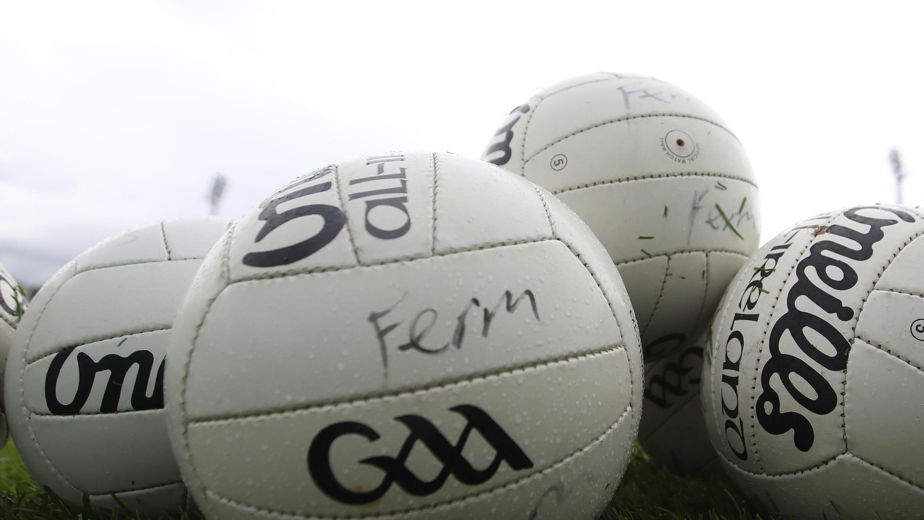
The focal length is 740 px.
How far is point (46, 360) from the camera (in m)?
0.465
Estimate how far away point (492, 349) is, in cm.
34.1
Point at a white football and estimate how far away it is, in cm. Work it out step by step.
Pixel: (403, 370)
Edges: (168, 401), (637, 340)
Apparent size = √((637 − 168)² + (401 − 340)²) = 473 px
True size ≈ 22.0 cm
Depth = focal length × true size ÷ apparent size = 740 × 22.0 ÷ 473 = 34.4 cm
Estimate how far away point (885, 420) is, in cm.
40.5
